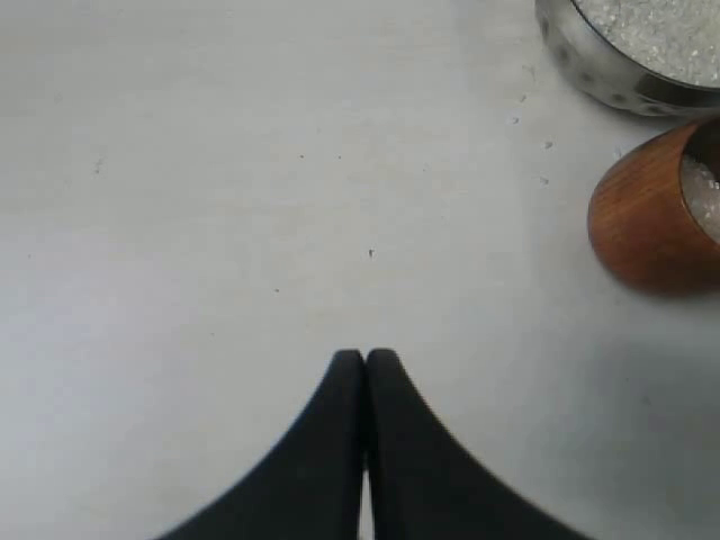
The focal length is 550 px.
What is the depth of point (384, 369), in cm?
10.5
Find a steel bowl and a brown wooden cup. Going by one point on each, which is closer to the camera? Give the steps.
Steel bowl: pixel (603, 72), depth ≈ 25.6 cm
Brown wooden cup: pixel (648, 239), depth ≈ 23.1 cm
Comparison: 23.1 < 25.6
Answer: brown wooden cup
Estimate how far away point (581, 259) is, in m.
0.286
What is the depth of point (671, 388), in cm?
27.3
